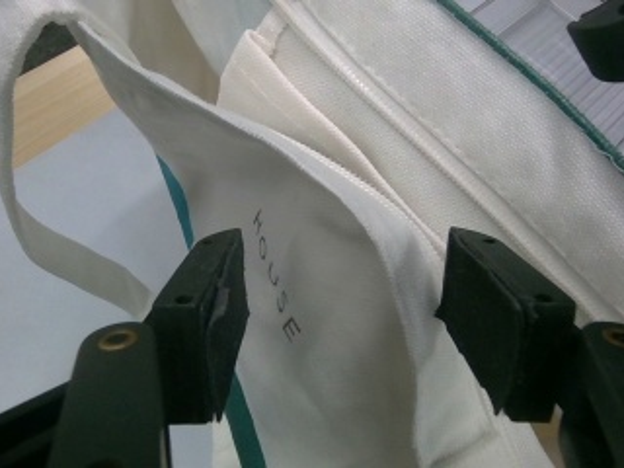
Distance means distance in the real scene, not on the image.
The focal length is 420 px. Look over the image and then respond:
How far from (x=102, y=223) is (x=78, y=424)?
312 mm

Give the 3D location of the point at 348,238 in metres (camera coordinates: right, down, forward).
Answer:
(0.008, 0.001, 0.096)

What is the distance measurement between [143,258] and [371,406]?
0.27 metres

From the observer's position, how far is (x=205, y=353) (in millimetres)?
69

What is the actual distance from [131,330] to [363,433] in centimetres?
6.7

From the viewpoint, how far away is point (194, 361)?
2.71 inches

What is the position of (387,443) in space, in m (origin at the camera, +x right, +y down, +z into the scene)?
(0.018, 0.052, 0.104)

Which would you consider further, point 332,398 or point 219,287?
point 332,398

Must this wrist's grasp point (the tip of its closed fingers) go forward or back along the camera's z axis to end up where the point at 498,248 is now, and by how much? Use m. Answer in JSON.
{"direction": "back", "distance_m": 0.027}

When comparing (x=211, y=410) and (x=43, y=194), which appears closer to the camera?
(x=211, y=410)

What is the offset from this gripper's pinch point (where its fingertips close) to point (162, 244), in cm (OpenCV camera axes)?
(-12.6, 0.2, 21.7)

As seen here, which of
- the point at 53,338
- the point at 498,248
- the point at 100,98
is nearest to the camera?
the point at 498,248

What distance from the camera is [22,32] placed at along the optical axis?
0.09 metres

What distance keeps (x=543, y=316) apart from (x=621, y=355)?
0.01 meters

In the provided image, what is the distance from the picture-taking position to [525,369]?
0.07 metres

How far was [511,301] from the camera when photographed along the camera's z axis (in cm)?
6.9

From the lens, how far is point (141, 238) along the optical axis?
32.9cm

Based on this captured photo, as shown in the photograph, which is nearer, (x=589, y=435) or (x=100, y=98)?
(x=589, y=435)

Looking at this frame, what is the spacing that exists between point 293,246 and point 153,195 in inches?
10.34

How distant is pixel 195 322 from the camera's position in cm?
6.8

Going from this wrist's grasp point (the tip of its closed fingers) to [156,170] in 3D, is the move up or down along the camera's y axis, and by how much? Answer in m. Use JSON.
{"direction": "up", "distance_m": 0.059}

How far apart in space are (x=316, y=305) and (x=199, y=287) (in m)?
0.04

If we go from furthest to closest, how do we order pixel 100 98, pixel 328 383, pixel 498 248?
pixel 100 98 → pixel 328 383 → pixel 498 248

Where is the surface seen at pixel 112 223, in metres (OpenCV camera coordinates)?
(-0.159, -0.009, 0.331)

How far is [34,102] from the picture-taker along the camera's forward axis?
14.64 inches

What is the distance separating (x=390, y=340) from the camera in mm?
96

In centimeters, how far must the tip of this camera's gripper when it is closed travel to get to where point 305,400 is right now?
4.3
